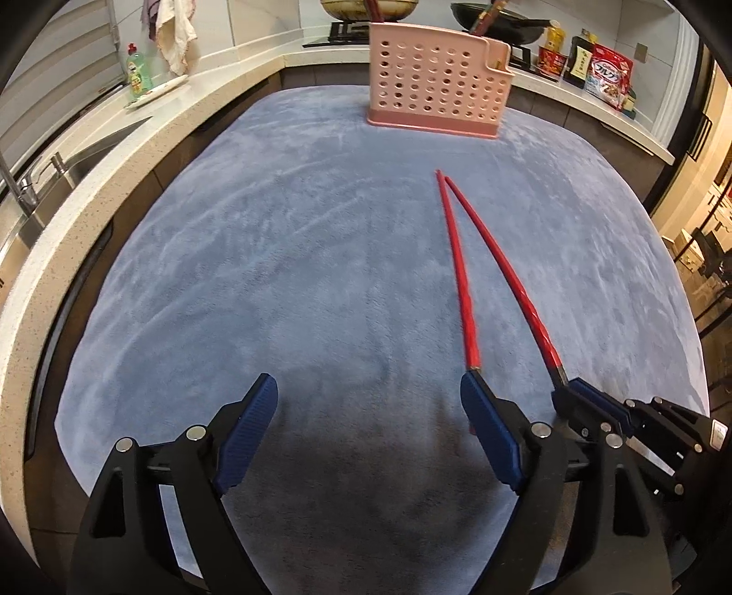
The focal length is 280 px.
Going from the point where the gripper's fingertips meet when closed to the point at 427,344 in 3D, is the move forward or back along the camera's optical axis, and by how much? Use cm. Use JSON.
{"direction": "forward", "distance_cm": 3.6}

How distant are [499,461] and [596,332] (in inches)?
6.88

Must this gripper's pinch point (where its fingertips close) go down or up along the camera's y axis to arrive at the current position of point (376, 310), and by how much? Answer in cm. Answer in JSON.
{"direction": "up", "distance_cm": 2.7}

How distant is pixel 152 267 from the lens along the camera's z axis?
0.637 ft

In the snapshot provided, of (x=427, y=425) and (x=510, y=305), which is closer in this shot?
(x=427, y=425)

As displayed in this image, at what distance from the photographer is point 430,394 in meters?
0.150

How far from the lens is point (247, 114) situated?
0.366m

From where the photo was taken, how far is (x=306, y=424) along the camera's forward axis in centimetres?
14.0

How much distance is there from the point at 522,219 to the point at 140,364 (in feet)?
1.126

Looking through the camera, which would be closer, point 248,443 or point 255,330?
point 248,443

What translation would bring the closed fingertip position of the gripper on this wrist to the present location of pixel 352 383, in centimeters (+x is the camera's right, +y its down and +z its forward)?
(-0.8, 1.4, 2.2)

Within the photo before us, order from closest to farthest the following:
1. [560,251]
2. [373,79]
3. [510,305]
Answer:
[510,305], [560,251], [373,79]

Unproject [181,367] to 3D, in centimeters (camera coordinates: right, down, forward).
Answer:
(-12.2, 4.6, 15.2)

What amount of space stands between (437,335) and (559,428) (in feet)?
0.347

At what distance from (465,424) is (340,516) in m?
0.086

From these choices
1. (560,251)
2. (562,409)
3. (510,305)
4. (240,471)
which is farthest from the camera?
(560,251)

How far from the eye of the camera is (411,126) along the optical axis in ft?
1.034

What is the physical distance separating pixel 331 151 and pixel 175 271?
0.202m

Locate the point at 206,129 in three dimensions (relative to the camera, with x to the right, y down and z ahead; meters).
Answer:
(-0.268, -0.279, 0.351)

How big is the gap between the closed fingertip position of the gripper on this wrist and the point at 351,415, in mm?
33

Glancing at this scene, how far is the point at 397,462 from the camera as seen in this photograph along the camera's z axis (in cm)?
13.0

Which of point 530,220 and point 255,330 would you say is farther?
point 530,220

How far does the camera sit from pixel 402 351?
6.45 inches

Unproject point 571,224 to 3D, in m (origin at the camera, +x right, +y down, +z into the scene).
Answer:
(0.215, -0.076, 0.232)

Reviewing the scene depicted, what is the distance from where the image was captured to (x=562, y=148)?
1.112ft

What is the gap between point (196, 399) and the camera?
0.466 feet

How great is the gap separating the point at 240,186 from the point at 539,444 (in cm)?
29.9
